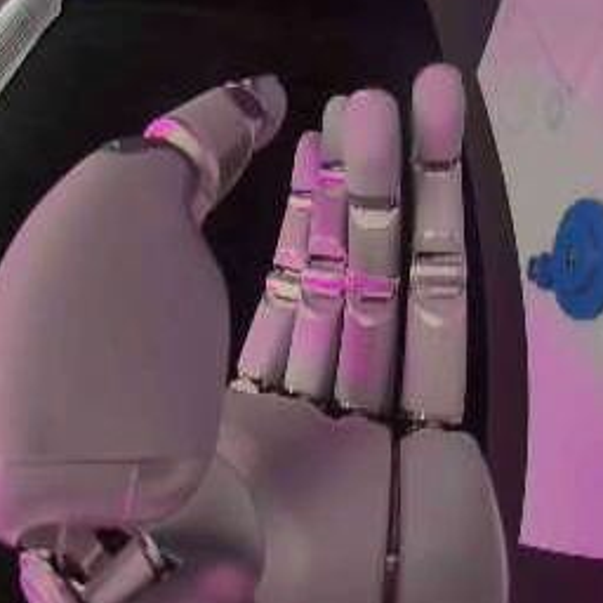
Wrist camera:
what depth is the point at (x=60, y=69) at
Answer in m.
0.733

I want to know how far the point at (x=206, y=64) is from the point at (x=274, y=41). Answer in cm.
19.1

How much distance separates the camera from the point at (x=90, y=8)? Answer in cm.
80.1

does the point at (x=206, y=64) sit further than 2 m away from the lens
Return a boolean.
false

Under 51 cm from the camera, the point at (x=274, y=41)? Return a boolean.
false

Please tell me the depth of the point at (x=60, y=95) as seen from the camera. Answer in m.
0.709

